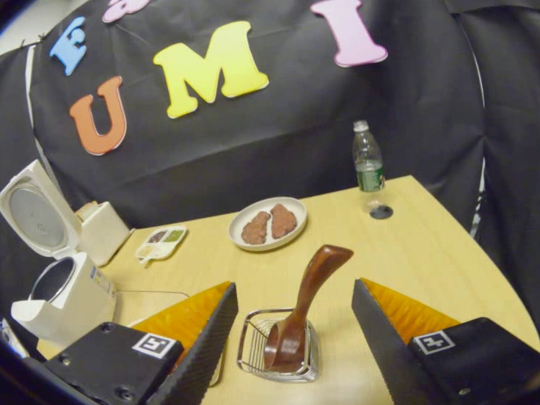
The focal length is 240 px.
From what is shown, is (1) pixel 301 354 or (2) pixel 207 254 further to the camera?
(2) pixel 207 254

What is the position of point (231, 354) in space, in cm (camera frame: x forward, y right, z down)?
(28.2, -6.4, 25.7)

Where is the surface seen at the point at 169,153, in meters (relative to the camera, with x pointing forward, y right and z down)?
(0.751, -0.353, -0.187)

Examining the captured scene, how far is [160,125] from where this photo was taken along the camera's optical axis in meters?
0.715

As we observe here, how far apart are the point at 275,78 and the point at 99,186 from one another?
853 mm

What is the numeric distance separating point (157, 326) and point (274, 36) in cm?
79.9

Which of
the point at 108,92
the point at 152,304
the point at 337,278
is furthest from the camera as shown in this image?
the point at 108,92

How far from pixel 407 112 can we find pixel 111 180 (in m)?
1.124

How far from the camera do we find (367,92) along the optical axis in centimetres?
59.4

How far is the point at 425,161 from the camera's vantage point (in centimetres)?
66.4

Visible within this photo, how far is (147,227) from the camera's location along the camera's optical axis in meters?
0.886

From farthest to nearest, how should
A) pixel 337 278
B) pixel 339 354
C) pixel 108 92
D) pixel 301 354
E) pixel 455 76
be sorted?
pixel 108 92
pixel 455 76
pixel 337 278
pixel 339 354
pixel 301 354

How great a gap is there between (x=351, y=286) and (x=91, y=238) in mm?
757

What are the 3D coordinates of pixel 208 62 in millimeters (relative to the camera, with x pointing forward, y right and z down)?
(615, -209, -503)

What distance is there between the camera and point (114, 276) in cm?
56.1

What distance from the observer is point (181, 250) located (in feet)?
1.977

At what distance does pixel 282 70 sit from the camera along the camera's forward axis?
23.68 inches

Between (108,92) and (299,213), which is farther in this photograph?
(108,92)

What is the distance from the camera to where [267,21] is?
0.534 metres

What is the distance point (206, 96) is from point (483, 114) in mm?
993

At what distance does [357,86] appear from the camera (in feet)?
1.935

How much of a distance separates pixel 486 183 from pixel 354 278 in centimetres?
77.8

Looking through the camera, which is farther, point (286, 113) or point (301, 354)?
point (286, 113)
